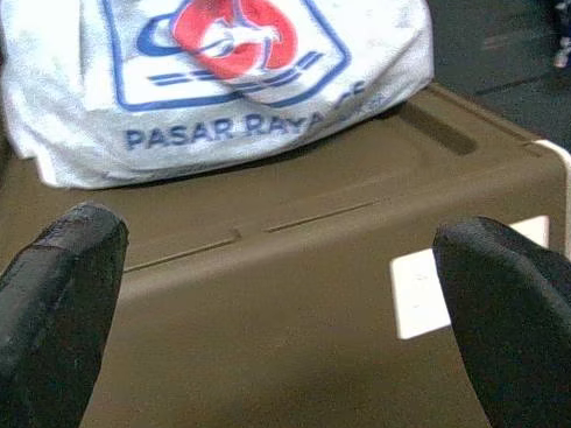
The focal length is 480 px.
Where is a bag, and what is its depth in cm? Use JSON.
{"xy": [168, 56], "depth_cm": 30.4}
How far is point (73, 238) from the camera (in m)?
0.078
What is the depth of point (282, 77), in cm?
29.3
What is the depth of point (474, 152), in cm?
30.3
